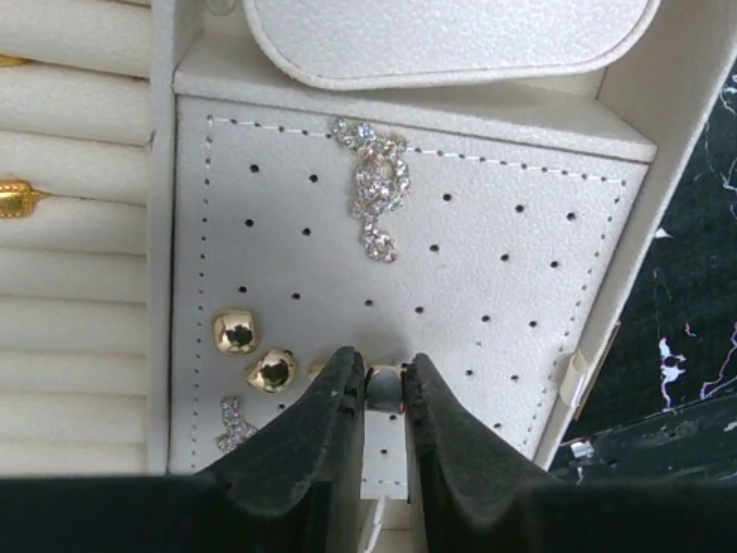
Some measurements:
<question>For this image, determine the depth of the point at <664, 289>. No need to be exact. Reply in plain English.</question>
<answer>Seen from the camera, the point at <664, 289> lies at a depth of 10 inches.</answer>
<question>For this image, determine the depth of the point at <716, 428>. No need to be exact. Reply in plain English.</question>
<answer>Seen from the camera, the point at <716, 428> lies at a depth of 12 inches.</answer>
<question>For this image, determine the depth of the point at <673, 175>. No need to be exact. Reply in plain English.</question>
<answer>Seen from the camera, the point at <673, 175> lies at a depth of 5 inches.</answer>
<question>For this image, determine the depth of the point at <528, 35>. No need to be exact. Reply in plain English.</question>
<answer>Seen from the camera, the point at <528, 35> lies at a depth of 4 inches.</answer>
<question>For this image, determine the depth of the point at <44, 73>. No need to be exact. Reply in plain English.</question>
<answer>Seen from the camera, the point at <44, 73> lies at a depth of 5 inches.</answer>
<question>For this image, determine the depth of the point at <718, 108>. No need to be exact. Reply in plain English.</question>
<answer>Seen from the camera, the point at <718, 108> lies at a depth of 8 inches.</answer>
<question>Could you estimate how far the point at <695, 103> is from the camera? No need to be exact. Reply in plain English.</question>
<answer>The point at <695, 103> appears at a camera distance of 5 inches.</answer>
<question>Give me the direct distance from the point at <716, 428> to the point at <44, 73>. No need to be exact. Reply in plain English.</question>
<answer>Between the point at <716, 428> and the point at <44, 73>, the distance is 12 inches.</answer>
